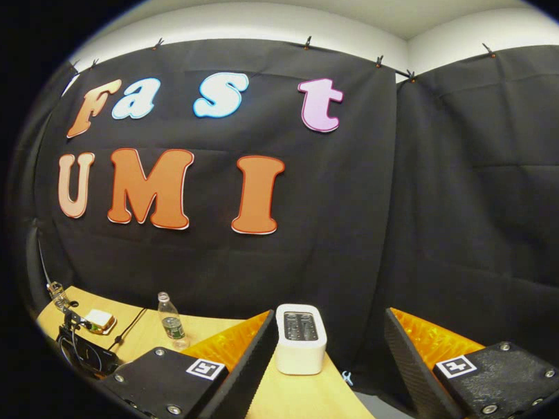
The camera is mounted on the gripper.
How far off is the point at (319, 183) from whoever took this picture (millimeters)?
831 mm.

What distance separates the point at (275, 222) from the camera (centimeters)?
83.8 cm.

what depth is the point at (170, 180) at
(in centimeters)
74.7 cm.

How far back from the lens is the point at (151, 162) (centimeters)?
71.8 cm.

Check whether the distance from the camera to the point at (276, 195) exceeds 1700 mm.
No.

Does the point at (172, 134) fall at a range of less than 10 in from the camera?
No.

